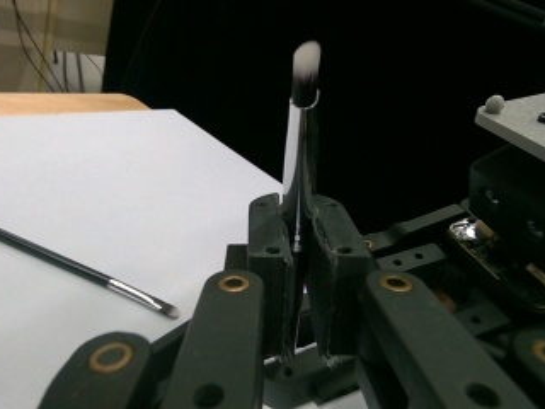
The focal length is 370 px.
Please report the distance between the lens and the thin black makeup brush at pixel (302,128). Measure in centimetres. 8.4 centimetres
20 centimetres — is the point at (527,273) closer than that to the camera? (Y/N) Y
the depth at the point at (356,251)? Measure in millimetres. 80 millimetres
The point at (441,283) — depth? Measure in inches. 6.2 inches
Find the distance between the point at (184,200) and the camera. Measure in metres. 0.391 metres
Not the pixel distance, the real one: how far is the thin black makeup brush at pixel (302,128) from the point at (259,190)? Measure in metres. 0.402 metres
